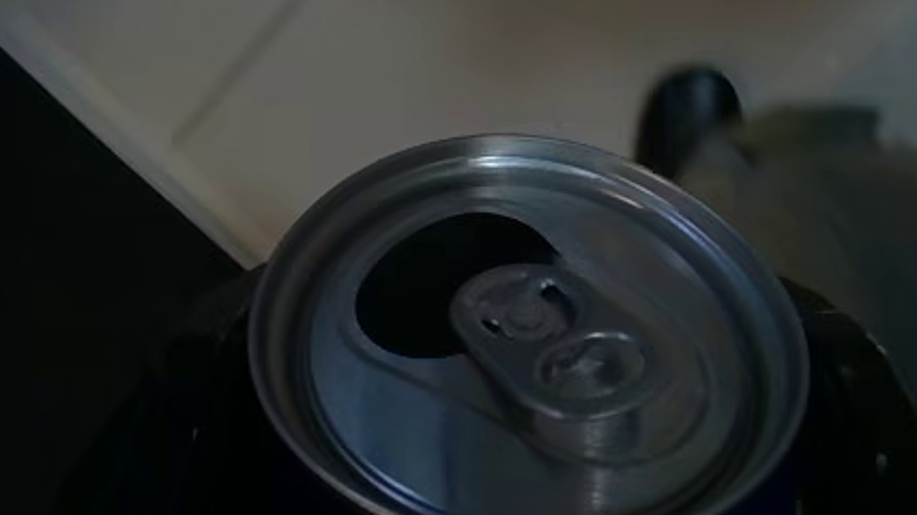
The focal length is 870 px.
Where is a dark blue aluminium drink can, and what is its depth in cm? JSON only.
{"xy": [529, 370], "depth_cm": 7.6}
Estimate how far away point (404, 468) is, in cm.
6.8
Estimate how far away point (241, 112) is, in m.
0.639
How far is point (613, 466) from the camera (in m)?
0.069
